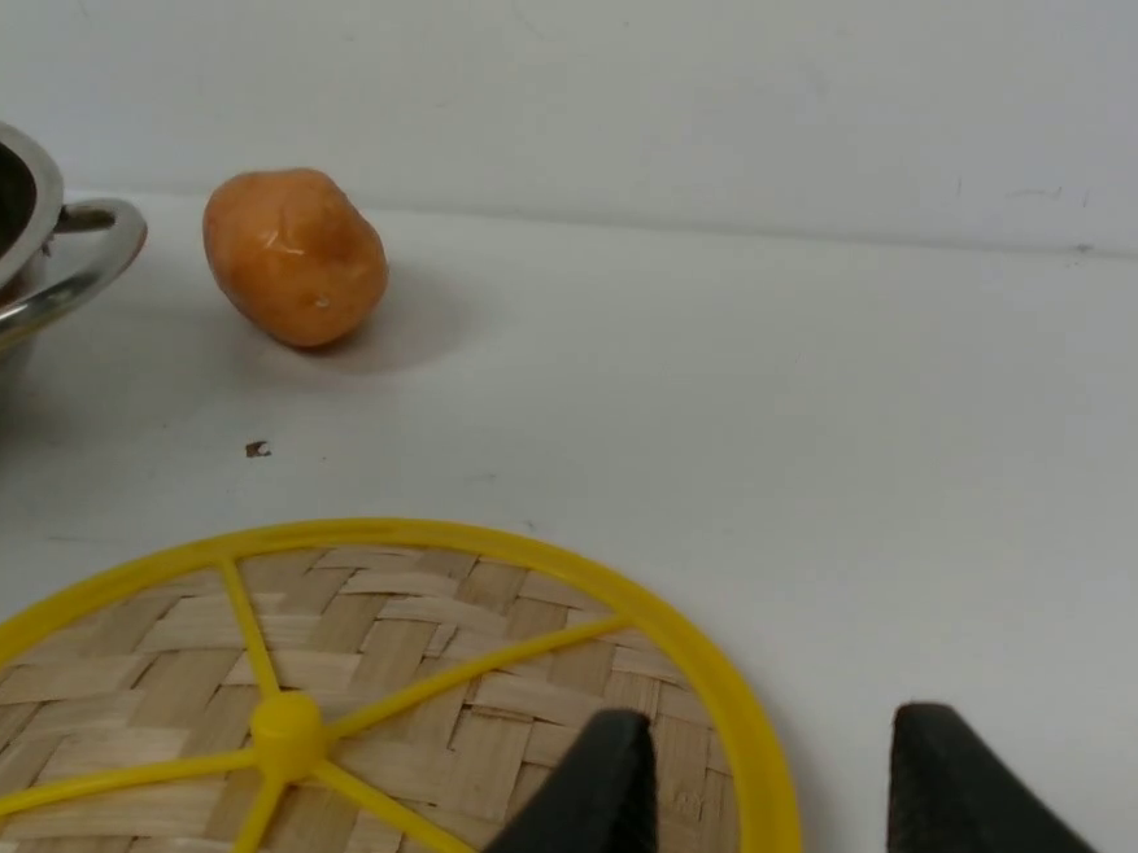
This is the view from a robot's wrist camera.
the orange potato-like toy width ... 7.0 cm.
